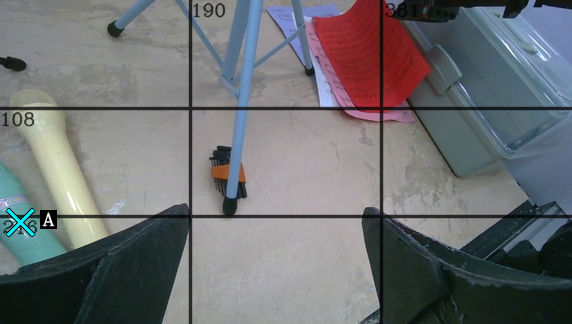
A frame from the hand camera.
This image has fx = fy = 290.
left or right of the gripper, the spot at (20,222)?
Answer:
Left
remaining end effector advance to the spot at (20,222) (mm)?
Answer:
Around 61mm
